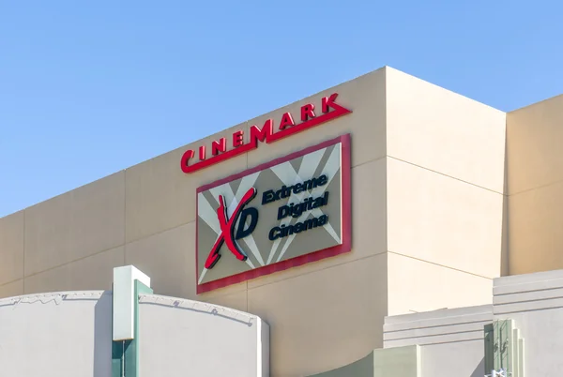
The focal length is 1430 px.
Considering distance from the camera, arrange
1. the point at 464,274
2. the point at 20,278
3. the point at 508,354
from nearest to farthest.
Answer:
the point at 508,354
the point at 464,274
the point at 20,278

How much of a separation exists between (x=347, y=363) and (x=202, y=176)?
24.4ft

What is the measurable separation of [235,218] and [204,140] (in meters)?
2.86

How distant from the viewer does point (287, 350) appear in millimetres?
34062

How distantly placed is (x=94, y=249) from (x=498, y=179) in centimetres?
1186

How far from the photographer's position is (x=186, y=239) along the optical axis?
37.5 metres

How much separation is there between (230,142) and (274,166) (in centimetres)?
202

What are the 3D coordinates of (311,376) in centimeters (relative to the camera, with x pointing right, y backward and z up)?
(70, -3272, -431)

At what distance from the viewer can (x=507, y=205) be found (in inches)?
1411

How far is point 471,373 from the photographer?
97.2 ft

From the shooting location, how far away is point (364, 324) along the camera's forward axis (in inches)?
1280

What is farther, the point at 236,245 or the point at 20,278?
the point at 20,278

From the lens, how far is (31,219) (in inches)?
1697

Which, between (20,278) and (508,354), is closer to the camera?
(508,354)

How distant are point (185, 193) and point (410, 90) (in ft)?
23.5

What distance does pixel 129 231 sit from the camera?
39406 millimetres

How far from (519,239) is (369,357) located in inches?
251

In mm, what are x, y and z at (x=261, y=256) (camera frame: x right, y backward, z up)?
(-498, -35250, -1680)

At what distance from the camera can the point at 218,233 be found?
119 ft

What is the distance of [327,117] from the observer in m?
34.5

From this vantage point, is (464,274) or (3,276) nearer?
(464,274)

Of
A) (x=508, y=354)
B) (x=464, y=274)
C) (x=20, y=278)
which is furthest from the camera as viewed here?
(x=20, y=278)

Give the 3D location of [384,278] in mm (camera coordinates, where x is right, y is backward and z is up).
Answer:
(2326, -32312, -2029)
